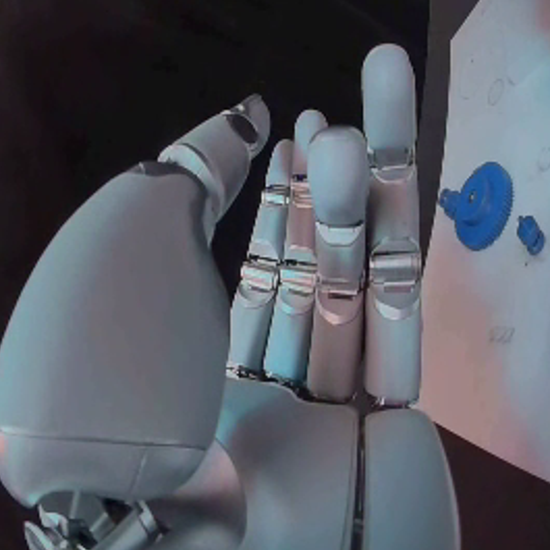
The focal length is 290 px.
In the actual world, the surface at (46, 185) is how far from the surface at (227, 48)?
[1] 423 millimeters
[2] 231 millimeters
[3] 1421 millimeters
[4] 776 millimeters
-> 1
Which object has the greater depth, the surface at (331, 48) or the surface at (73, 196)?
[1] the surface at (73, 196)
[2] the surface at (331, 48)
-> 2
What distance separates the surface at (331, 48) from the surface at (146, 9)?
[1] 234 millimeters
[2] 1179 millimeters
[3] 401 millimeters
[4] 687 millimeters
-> 3
